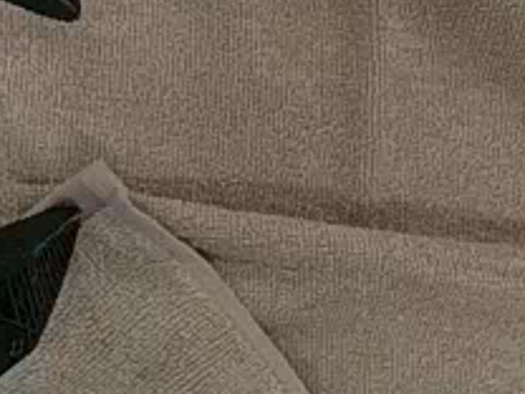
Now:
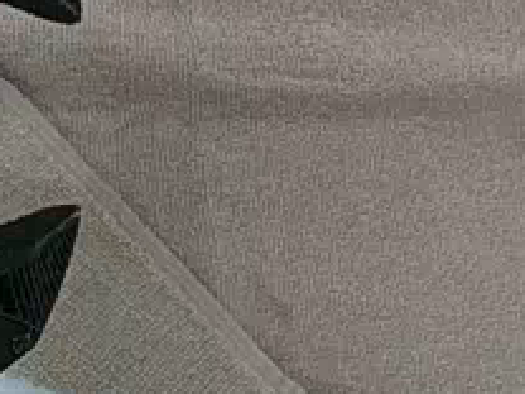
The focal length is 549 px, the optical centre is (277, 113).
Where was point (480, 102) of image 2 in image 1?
out of view
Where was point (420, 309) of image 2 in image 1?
out of view
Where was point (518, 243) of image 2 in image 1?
out of view
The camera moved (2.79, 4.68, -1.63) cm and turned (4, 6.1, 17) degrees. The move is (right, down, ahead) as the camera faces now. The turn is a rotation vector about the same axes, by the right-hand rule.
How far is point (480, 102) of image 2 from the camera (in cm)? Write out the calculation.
In image 1: out of view, so can't triangulate
Depth ≈ 25.5 cm
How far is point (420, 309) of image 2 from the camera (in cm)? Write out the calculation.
In image 1: out of view, so can't triangulate
Depth ≈ 23.5 cm
